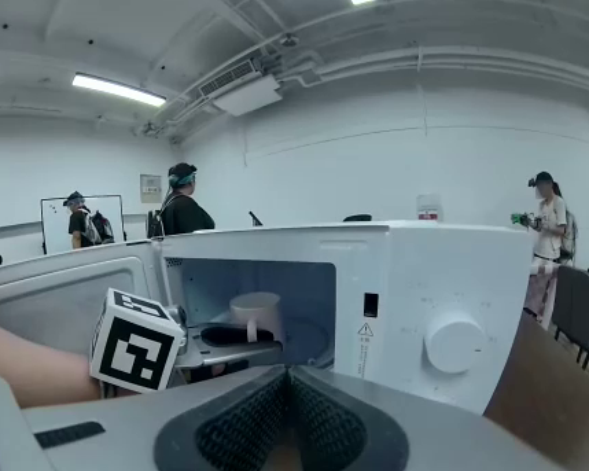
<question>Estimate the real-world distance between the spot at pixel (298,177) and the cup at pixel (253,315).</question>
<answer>About 2.75 metres.</answer>
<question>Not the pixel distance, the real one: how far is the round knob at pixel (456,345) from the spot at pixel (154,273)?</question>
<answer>About 0.38 metres.</answer>
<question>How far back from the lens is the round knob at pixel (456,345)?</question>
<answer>About 0.09 metres.</answer>
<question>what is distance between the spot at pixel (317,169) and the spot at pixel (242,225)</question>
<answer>About 1.49 metres.</answer>
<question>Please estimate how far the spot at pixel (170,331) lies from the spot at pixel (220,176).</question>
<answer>About 3.77 metres.</answer>
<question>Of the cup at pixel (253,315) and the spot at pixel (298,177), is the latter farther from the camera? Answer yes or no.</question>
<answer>Yes.</answer>
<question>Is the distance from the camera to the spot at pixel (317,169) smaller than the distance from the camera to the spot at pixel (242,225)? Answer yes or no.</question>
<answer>Yes.</answer>
